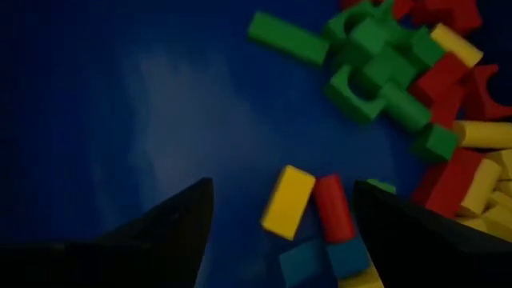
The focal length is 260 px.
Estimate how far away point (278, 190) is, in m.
0.233
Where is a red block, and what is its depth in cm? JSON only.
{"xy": [334, 210], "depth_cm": 23.4}
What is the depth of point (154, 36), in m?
0.275
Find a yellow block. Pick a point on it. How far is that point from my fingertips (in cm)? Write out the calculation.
Where the fingertips would meet: at (284, 188), depth ~ 10.9 cm
Yellow block: at (289, 202), depth ~ 23.1 cm
Forward = object depth - fingertip depth = 23.1 - 10.9 = 12.2 cm
Right of the fingertips ~ 1.6 cm
Down from the fingertips ~ 3.3 cm
Straight-line distance = sqrt(forward**2 + right**2 + down**2) = sqrt(12.2**2 + 1.6**2 + 3.3**2) = 12.7 cm
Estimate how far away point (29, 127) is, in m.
0.238
